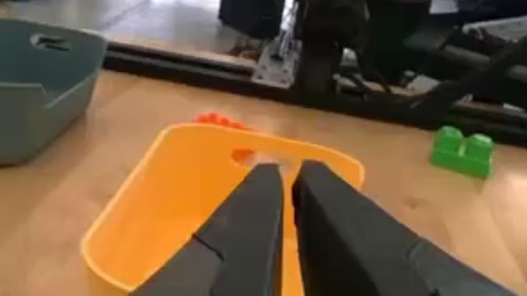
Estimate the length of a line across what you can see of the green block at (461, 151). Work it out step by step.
Actual size ≈ 6.1 cm
Endpoints: (433, 144), (491, 159)
Size in the image = √((491 - 433)² + (159 - 144)²) = 60 px
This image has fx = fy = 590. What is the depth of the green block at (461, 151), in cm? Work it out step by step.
Distance from the camera = focal length × actual size / size in the image = 590 × 6.1 / 60 = 60.0 cm
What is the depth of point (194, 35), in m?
4.089
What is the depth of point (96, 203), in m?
0.465
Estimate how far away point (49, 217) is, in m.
0.436
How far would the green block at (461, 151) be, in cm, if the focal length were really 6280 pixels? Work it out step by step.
Distance from the camera = focal length × actual size / size in the image = 6280 × 6.1 / 60 = 638.5 cm
